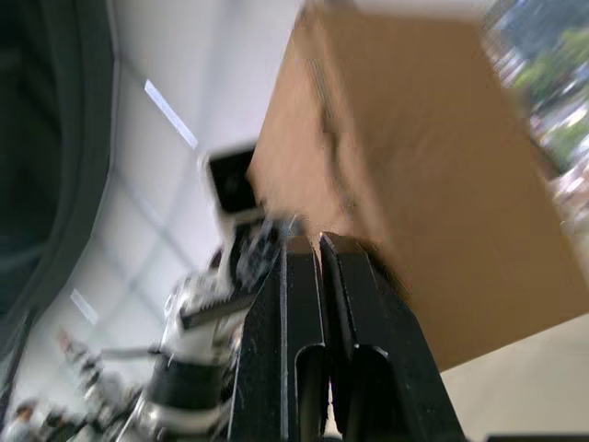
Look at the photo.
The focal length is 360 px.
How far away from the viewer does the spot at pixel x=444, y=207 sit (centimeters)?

9.4 cm

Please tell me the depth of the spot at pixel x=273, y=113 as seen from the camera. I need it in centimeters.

13.5 cm

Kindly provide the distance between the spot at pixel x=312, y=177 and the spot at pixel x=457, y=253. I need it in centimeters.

4.7 cm

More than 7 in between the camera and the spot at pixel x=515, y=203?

no

